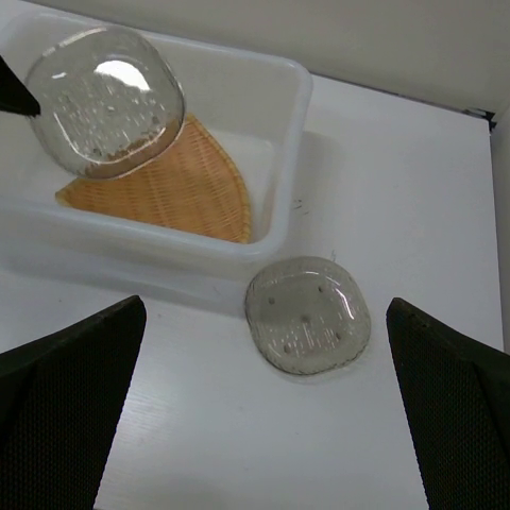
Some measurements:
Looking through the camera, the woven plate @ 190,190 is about 560 mm away.
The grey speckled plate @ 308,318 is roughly 147 mm across.
